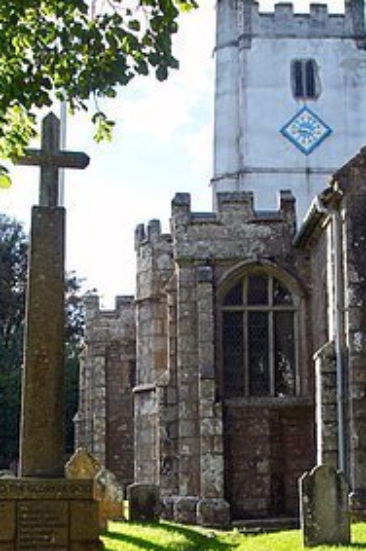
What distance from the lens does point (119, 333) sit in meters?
27.6

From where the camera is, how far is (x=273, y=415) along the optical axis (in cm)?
2024

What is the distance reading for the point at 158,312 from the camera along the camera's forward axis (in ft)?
75.6

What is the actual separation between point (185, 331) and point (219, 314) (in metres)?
0.97

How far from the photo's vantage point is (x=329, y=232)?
17.5 metres

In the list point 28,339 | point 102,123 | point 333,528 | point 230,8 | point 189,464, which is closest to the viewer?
point 28,339

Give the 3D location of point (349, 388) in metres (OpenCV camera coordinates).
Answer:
(2.95, 2.00, 15.43)

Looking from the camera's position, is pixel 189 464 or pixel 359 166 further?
pixel 189 464

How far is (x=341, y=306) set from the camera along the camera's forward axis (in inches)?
634

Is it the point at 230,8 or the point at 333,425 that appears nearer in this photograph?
the point at 333,425

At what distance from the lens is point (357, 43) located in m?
43.1

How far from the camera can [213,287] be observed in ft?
69.3

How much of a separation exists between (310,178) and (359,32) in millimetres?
7858

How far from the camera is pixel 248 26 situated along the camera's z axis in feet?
140

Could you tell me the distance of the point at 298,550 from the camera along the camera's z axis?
11.7 metres

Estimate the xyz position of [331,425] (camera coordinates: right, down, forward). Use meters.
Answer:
(2.73, 2.75, 15.94)

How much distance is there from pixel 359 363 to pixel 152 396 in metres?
7.81

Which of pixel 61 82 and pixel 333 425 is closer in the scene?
pixel 61 82

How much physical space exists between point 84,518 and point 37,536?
1.13ft

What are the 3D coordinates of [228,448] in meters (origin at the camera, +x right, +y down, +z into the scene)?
(1.05, 3.99, 20.08)

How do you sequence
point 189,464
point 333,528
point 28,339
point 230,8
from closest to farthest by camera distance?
point 28,339
point 333,528
point 189,464
point 230,8

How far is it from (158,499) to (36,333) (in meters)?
11.5

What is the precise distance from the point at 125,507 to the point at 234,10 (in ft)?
99.9
